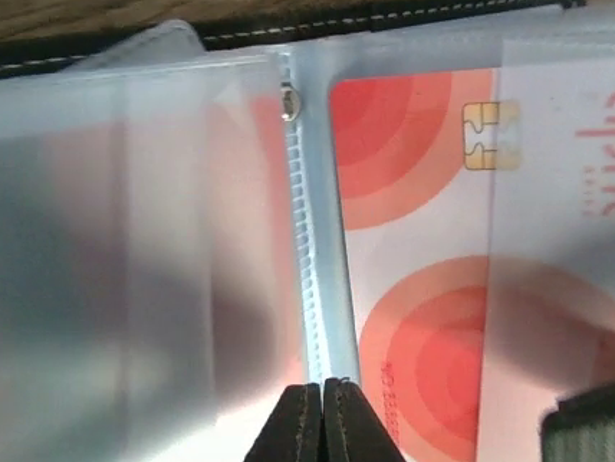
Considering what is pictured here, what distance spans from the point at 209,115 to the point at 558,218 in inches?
2.36

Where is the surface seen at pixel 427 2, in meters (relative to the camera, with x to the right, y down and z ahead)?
(0.024, -0.046, 0.111)

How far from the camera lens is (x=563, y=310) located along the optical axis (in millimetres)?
97

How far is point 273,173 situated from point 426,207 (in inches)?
1.16

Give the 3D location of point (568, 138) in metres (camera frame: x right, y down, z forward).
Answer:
(0.043, -0.015, 0.091)

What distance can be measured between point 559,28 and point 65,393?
9.4 centimetres

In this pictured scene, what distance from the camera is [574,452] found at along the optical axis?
86 mm

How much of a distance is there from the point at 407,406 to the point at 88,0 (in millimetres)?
96

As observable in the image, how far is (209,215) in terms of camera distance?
0.09m

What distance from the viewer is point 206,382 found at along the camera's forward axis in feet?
0.31

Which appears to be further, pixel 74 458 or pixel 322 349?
pixel 322 349

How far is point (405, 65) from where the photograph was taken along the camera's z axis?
97 millimetres

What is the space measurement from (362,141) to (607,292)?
49 millimetres

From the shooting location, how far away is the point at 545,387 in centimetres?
10.3

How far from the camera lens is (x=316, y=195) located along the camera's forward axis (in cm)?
10.5

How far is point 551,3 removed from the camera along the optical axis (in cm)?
12.5

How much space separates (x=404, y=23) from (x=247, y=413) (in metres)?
0.08

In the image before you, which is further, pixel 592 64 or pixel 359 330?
pixel 359 330

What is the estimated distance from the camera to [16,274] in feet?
0.24

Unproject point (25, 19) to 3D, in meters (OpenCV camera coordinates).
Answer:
(-0.042, -0.032, 0.083)
